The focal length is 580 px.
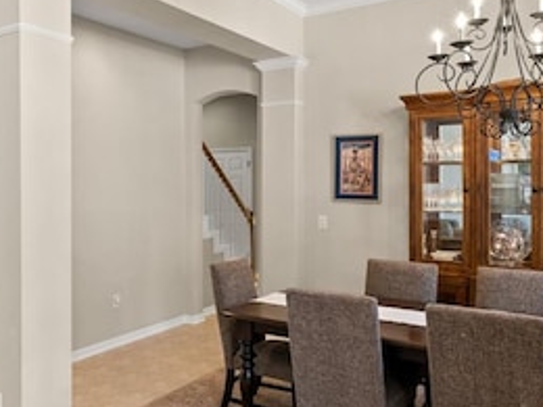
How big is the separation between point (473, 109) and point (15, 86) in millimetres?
3186

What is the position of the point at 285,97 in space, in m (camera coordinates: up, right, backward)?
(0.96, 0.07, -5.34)

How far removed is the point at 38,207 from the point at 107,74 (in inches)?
105

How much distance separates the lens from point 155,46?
18.2 feet

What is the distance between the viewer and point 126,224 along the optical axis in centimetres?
523

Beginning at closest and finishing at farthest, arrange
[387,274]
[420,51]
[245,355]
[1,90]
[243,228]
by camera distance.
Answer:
[1,90] < [245,355] < [387,274] < [420,51] < [243,228]

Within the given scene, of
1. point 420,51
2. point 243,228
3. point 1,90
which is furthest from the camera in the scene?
point 243,228

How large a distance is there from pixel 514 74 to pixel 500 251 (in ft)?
4.33

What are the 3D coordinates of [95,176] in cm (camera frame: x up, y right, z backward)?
(24, -155, -485)

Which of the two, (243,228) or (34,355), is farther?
(243,228)

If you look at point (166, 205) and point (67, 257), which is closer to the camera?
point (67, 257)

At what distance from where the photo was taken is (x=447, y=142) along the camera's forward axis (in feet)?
15.5

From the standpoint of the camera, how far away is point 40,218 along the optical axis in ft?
8.56

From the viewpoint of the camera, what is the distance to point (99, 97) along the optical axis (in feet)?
16.0

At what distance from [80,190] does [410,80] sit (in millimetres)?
2841

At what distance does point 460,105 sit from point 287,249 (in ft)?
5.99

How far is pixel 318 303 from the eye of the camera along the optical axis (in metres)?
2.88

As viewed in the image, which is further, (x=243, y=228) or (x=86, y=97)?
(x=243, y=228)

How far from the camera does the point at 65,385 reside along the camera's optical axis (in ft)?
9.22

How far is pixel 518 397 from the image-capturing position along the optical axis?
262 cm

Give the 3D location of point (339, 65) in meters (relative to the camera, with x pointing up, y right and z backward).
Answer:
(1.20, 0.53, -5.29)

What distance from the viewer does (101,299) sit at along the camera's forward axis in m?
4.92

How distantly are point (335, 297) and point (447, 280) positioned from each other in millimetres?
2005
